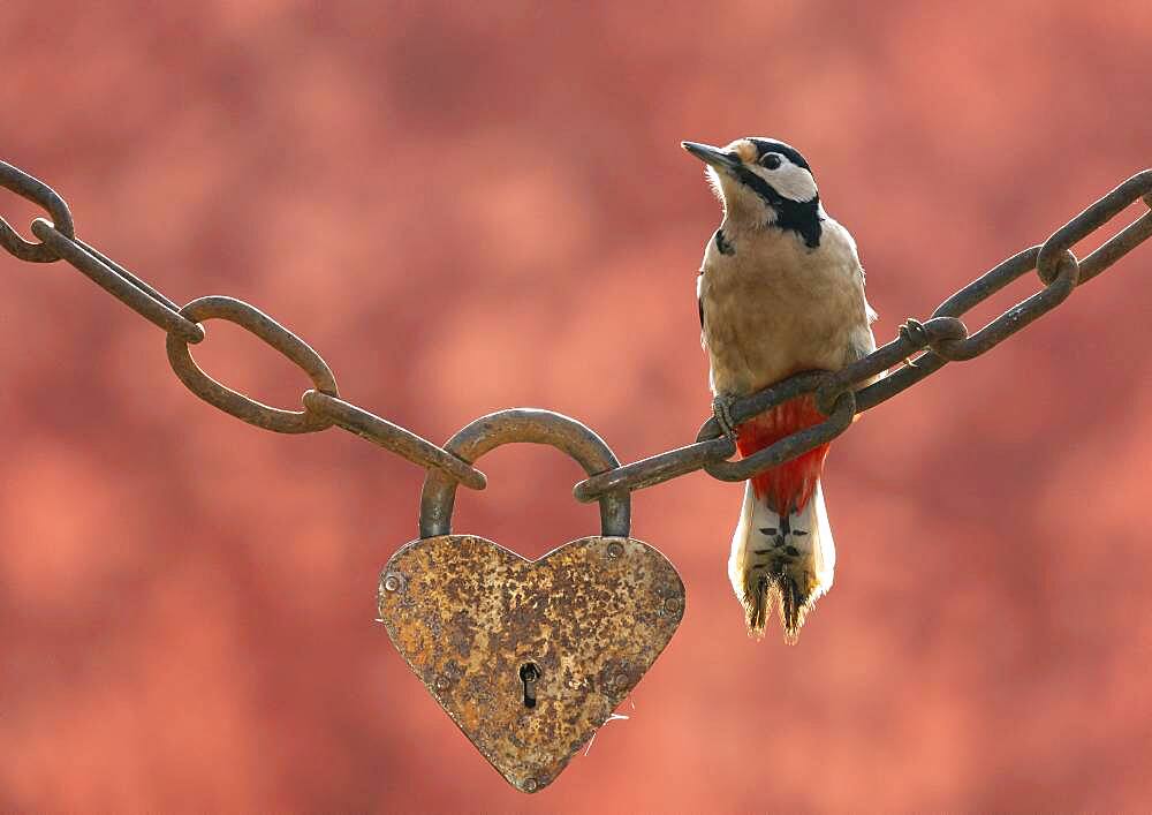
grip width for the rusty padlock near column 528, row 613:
11.4 centimetres
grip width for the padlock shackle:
7.0 centimetres
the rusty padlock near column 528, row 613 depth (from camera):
76.2 centimetres
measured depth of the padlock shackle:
75.5 centimetres
